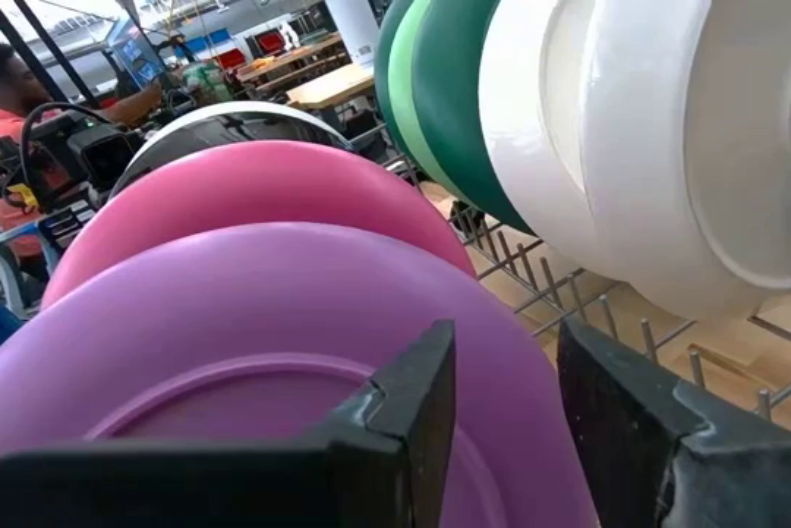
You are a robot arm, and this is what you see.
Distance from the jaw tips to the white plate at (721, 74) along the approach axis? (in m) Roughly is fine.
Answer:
About 0.09 meters along the axis.
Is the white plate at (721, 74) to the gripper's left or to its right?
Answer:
Hmm, right.
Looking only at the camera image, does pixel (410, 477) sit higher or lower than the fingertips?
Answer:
In the camera image, pixel (410, 477) appears lower than the fingertips.
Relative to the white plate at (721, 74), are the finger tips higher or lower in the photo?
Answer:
In the photo, the finger tips appear lower than the white plate at (721, 74).
